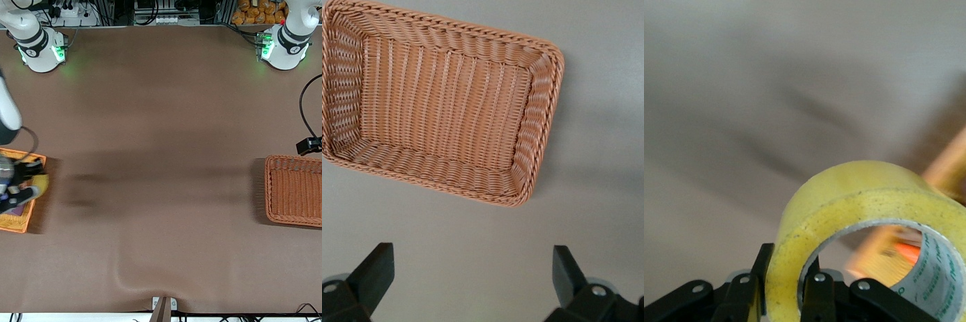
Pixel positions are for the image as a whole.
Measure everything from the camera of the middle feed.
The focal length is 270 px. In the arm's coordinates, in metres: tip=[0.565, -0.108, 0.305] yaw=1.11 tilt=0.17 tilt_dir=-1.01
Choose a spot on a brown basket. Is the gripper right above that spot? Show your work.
Brown basket: at (541, 120)
Going straight down, the gripper lands at: (500, 153)
Gap right in the image ≈ 0.063 m
Gap up in the image ≈ 0.060 m
Image right, in the arm's axes = (cos(yaw), sin(yaw)) = (cos(1.11), sin(1.11)) = (0.445, 0.896)
Image up, in the arm's axes = (-sin(yaw), cos(yaw)) = (-0.896, 0.445)
Move = gap right × image right + gap up × image up = 0.063 × (0.445, 0.896) + 0.060 × (-0.896, 0.445) = (-0.026, 0.083) m
Target = tip + move = (0.565, -0.108) + (-0.026, 0.083) = (0.539, -0.025) m
Length of the move = √((-0.026)² + 0.083²) = 0.087 m
Lined up (within 0.02 m)? 0.087 ≥ 0.02, so no
